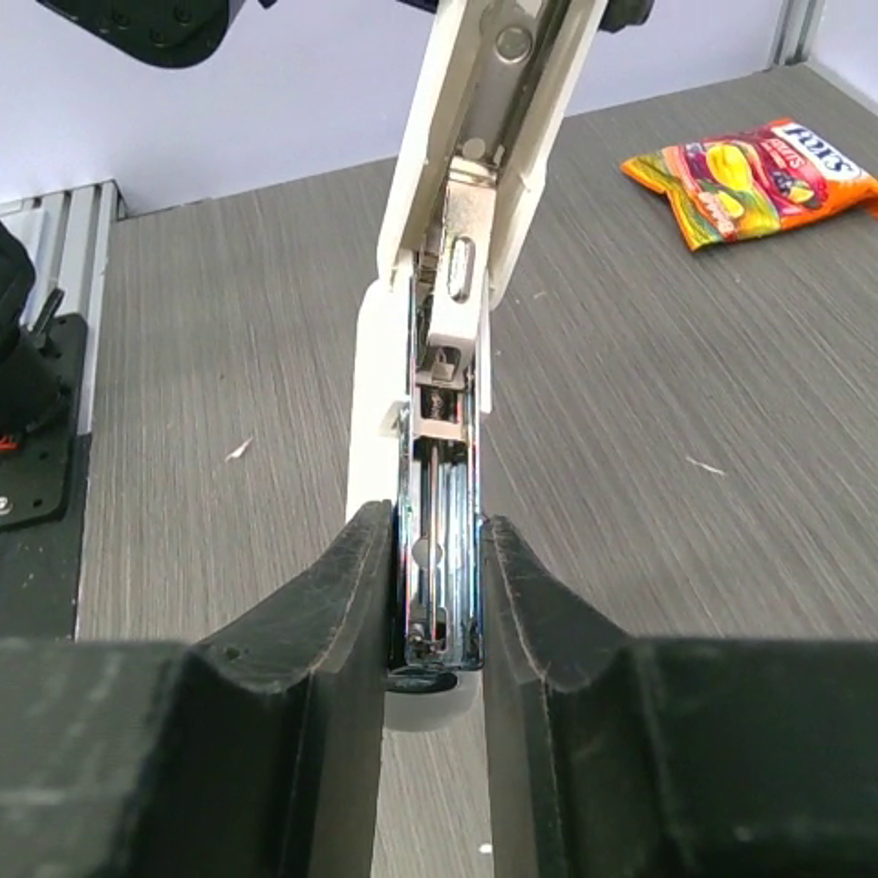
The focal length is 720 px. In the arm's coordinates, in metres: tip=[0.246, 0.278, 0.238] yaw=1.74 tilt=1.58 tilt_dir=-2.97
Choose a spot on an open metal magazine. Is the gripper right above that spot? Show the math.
Open metal magazine: pixel (443, 531)
Spot straight below the gripper: (435, 524)
Gap right in the image ≈ 0.003 m
Gap up in the image ≈ -0.008 m
Image right, in the arm's axes = (cos(yaw), sin(yaw)) = (cos(1.74), sin(1.74)) = (-0.168, 0.986)
Image up, in the arm's axes = (-sin(yaw), cos(yaw)) = (-0.986, -0.168)
Move = gap right × image right + gap up × image up = 0.003 × (-0.168, 0.986) + (-0.008) × (-0.986, -0.168) = (0.007, 0.004) m
Target = tip + move = (0.246, 0.278) + (0.007, 0.004) = (0.253, 0.282) m
Length of the move = √(0.007² + 0.004²) = 0.008 m
Lined up (within 0.02 m)? 0.008 < 0.02, so yes
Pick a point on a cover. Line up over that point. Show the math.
Cover: pixel (483, 128)
Spot straight below the gripper: (435, 524)
Gap right in the image ≈ 0.014 m
Gap up in the image ≈ 0.059 m
Image right, in the arm's axes = (cos(yaw), sin(yaw)) = (cos(1.74), sin(1.74)) = (-0.168, 0.986)
Image up, in the arm's axes = (-sin(yaw), cos(yaw)) = (-0.986, -0.168)
Move = gap right × image right + gap up × image up = 0.014 × (-0.168, 0.986) + 0.059 × (-0.986, -0.168) = (-0.061, 0.004) m
Target = tip + move = (0.246, 0.278) + (-0.061, 0.004) = (0.185, 0.282) m
Length of the move = √((-0.061)² + 0.004²) = 0.061 m
Lined up before moving (within 0.02 m)? 0.061 ≥ 0.02, so no
